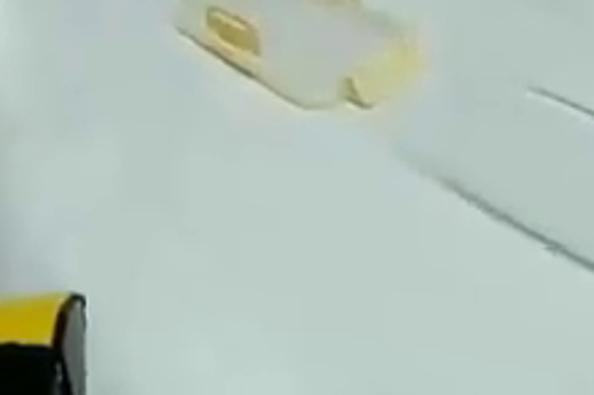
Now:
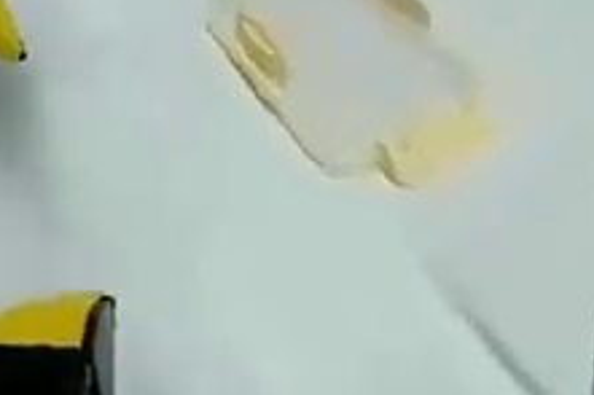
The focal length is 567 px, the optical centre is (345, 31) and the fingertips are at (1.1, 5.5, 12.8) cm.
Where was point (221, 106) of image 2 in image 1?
[199, 81]
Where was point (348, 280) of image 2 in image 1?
[344, 175]
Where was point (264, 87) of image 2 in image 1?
[241, 58]
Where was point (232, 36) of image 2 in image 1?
[203, 27]
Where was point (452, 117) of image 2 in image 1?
[394, 57]
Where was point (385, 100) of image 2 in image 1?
[339, 53]
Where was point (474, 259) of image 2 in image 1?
[435, 143]
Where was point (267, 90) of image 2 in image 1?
[244, 59]
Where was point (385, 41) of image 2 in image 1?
[327, 13]
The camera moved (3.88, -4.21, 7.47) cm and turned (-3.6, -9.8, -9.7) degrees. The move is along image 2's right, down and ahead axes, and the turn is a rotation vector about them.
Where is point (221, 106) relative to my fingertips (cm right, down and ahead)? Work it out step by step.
In image 1: (199, 81)
Lens distortion: small
Corrected for the turn = (199, 81) rotated by (3.6, 9.8, 9.7) degrees = (296, 28)
Disparity in y = 28 - 106 = -78 px
Pixels from centre = 28 - 31 = -3 px
Depth = (focal length * move down - pixels from centre * move ahead) / disparity = (567 * (-4.21) - (-3) * 7.47) / (-78) = (-2387.07 - (-22.41)) / (-78) = -2364.66 / (-78) = 30.3 cm
Right of the camera: about -6.8 cm
Down from the camera: about 4.1 cm
From the fingertips = (right, down, depth) - fingertips = (-6.8, 4.1, 30.3) - (1.1, 5.5, 12.8) = (-7.9, -1.4, 17.5) cm
Between the fingers? no
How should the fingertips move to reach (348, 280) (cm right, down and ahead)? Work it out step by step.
In image 1: (344, 175)
Lens distortion: too large to triangulate
Estimated depth: about 21.8 cm
Right of the camera: about 0.1 cm
Down from the camera: about 10.3 cm
From the fingertips = (right, down, depth) - fingertips = (0.1, 10.3, 21.8) - (1.1, 5.5, 12.8) = (-1.0, 4.8, 9.0) cm
Between the fingers? no
